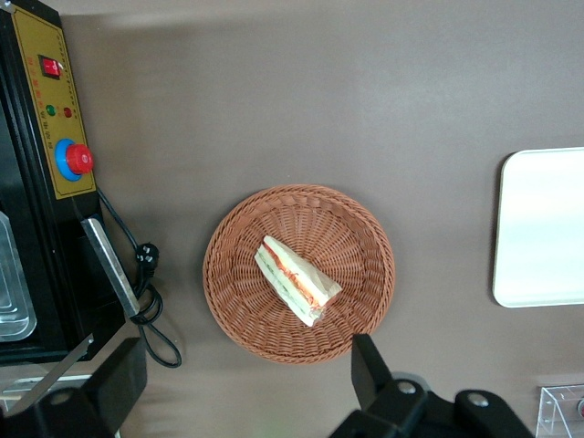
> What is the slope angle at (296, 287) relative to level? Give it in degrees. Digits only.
43
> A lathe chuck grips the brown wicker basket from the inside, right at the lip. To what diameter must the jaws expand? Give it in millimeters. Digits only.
275
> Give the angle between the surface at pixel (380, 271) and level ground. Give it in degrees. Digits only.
56
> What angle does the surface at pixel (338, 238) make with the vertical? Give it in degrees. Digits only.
88
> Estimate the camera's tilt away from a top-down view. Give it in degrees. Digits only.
12
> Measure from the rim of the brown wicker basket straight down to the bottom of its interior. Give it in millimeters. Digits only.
46
